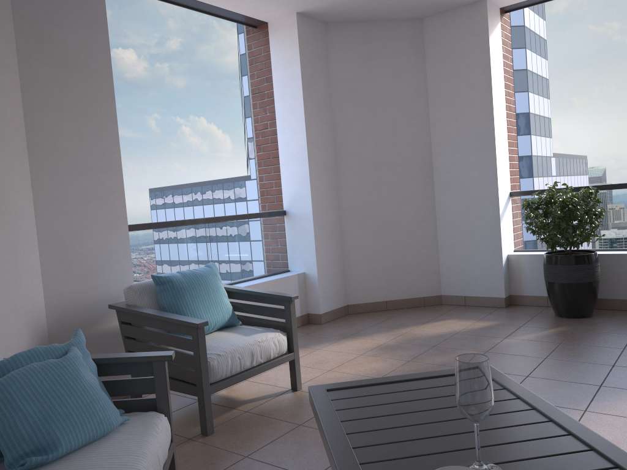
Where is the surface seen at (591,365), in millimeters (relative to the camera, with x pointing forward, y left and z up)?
(3388, -1736, -816)

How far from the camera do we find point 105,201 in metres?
3.42

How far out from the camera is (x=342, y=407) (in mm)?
1797

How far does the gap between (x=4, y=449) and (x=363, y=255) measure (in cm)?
413

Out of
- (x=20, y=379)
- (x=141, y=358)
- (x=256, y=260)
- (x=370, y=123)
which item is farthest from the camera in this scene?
(x=370, y=123)

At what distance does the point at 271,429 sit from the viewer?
2808 millimetres

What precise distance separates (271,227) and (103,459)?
3.55m

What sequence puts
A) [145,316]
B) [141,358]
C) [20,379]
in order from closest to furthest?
[20,379]
[141,358]
[145,316]

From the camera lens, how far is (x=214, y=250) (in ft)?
15.0

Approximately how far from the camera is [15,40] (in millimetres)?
3015

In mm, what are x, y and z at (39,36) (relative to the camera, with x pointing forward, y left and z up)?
(3120, 1574, 1142)

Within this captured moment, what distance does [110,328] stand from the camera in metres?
3.42

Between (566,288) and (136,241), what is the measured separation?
3.48 m

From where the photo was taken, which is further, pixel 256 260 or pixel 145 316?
pixel 256 260

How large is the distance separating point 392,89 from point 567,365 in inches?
124

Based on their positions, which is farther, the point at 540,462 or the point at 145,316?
the point at 145,316

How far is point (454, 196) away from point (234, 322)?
2910 millimetres

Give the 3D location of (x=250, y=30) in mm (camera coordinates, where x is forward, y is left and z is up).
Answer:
(5324, 615, 2008)

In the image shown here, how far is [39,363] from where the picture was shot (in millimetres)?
1849

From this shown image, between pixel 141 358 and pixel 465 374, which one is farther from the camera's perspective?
pixel 141 358

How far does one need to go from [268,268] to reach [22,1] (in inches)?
113

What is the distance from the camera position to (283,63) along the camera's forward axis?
5106 millimetres

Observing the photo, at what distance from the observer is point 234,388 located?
138 inches
